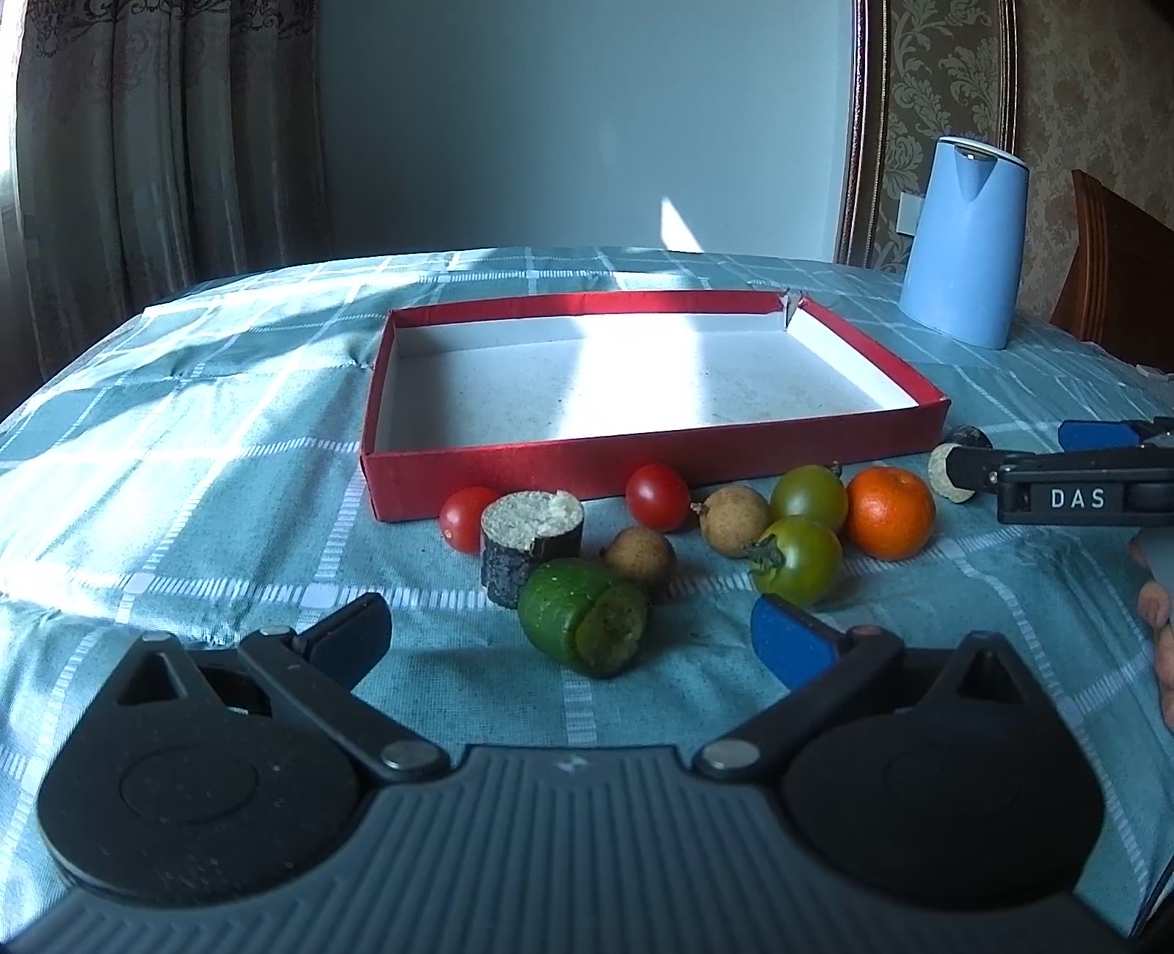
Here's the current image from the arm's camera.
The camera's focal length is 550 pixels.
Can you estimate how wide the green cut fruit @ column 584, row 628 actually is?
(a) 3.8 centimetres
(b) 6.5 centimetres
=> a
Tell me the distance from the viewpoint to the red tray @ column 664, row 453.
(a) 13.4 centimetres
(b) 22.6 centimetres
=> b
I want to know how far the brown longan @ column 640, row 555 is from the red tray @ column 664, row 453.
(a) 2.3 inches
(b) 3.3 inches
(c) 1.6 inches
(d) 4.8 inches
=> a
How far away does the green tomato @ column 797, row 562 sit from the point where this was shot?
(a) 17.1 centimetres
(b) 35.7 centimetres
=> a
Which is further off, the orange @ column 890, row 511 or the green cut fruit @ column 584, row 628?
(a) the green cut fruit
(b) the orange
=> b
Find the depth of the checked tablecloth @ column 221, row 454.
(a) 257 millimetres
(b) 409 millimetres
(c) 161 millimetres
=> a
